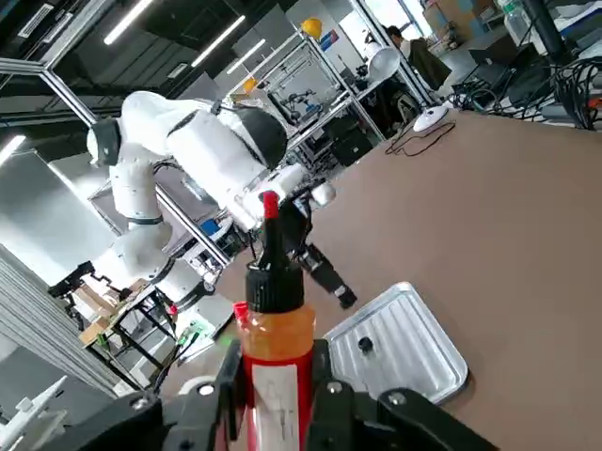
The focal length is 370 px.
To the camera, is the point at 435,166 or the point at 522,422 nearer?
the point at 522,422

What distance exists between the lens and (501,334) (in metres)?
0.439

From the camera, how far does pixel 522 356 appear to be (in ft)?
1.308

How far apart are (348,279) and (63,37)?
1.499 meters

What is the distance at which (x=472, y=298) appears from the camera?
51.8cm

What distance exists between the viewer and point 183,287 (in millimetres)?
1058

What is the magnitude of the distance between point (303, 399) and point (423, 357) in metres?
0.404

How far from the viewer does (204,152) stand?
55.0 cm

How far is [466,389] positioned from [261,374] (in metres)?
0.376

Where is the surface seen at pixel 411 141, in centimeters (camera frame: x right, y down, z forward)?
(39.7, -31.2, 132.3)

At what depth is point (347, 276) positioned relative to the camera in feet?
2.707

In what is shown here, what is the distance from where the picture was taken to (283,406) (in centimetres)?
12.7

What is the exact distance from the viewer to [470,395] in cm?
40.3

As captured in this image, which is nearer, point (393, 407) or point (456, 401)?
point (393, 407)

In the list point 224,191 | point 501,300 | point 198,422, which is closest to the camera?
point 198,422

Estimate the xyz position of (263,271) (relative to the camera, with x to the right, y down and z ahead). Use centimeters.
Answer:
(-1.3, 1.5, 12.6)

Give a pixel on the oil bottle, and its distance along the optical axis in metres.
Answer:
(274, 329), 0.124 metres

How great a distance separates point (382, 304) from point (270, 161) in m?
0.315
